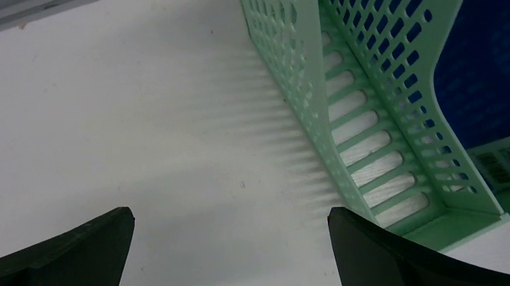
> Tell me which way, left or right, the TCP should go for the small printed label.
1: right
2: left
1
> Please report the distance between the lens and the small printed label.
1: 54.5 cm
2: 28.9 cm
2
